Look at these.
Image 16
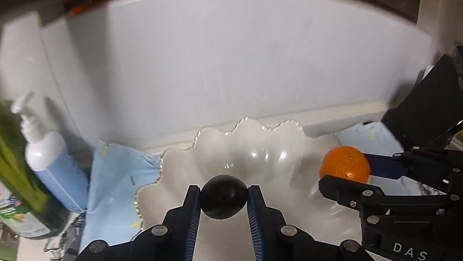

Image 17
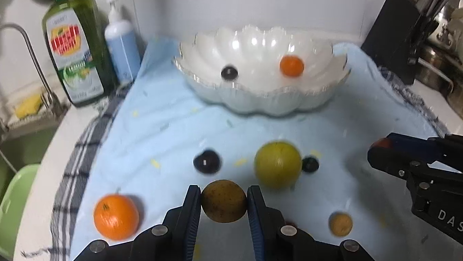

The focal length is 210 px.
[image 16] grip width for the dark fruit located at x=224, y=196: 0.03 meters
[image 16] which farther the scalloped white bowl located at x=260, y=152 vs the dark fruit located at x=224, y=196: the scalloped white bowl
